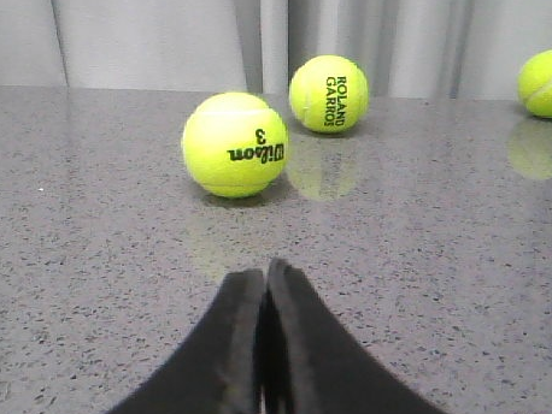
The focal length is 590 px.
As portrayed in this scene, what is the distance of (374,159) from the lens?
1.515 ft

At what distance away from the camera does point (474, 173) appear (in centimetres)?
43.9

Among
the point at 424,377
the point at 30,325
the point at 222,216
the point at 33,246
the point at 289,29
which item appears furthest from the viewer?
the point at 289,29

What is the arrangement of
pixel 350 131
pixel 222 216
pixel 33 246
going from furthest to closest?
pixel 350 131 > pixel 222 216 > pixel 33 246

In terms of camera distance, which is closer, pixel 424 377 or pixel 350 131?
pixel 424 377

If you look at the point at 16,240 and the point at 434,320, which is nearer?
the point at 434,320

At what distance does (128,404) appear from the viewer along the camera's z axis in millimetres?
71

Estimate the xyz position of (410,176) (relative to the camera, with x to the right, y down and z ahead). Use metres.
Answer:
(0.097, -0.022, 0.430)

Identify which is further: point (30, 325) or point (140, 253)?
point (140, 253)

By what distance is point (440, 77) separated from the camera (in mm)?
639

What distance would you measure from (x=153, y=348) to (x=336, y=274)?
10.2 cm

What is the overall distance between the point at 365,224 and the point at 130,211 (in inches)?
5.64

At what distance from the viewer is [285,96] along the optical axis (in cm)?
62.5

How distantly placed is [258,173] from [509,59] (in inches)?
15.95

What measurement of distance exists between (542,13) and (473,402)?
514 mm

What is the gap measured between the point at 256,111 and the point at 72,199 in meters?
0.130

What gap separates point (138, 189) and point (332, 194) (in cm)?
13.0

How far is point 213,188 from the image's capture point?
0.366 meters

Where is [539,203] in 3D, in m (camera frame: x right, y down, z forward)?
(0.172, -0.002, 0.393)

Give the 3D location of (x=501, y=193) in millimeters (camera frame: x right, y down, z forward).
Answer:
(154, -10, 408)

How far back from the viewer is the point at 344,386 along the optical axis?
76 mm

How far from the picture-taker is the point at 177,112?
1.835 ft

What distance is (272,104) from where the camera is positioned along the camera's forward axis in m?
0.600
